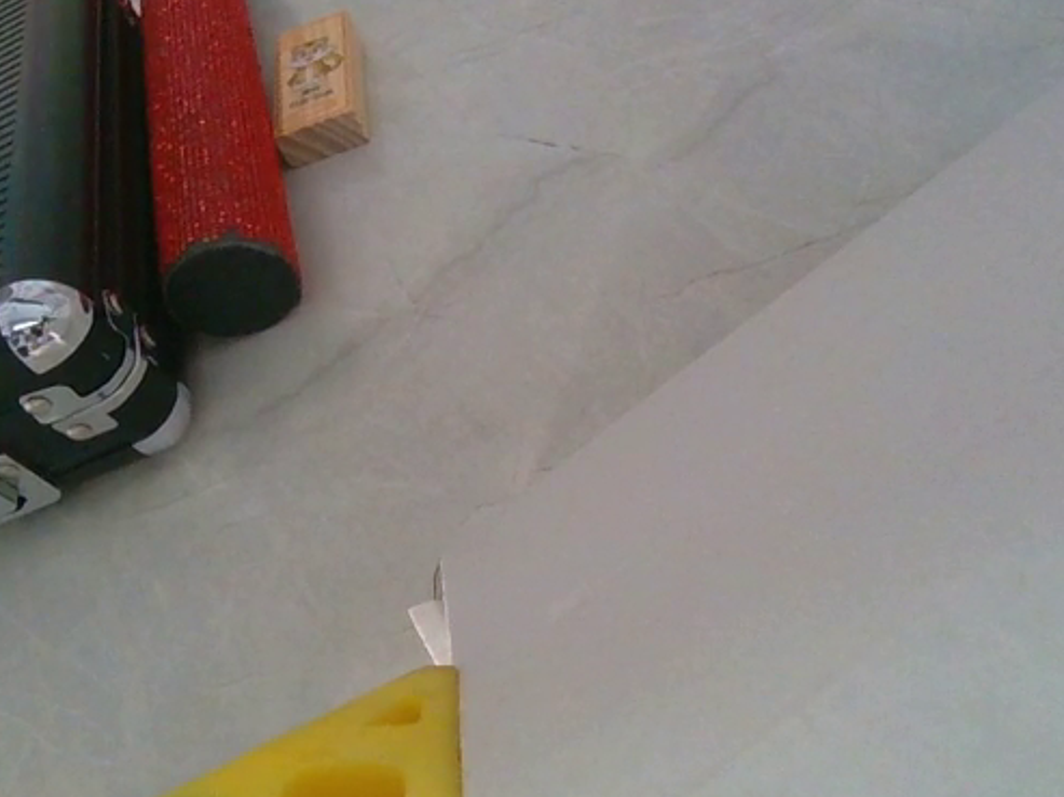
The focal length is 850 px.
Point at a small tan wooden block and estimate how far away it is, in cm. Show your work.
Pixel: (318, 85)
Opposite edges: (275, 95), (365, 84)
Apparent span = sqrt((365 - 275)^2 + (95 - 84)^2) = 91 px
True span: about 3.1 cm
Distance = focal length * true span / apparent span = 850 * 3.1 / 91 = 29.0 cm
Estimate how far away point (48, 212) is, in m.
0.21
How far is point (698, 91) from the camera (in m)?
0.25
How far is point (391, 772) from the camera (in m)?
0.07
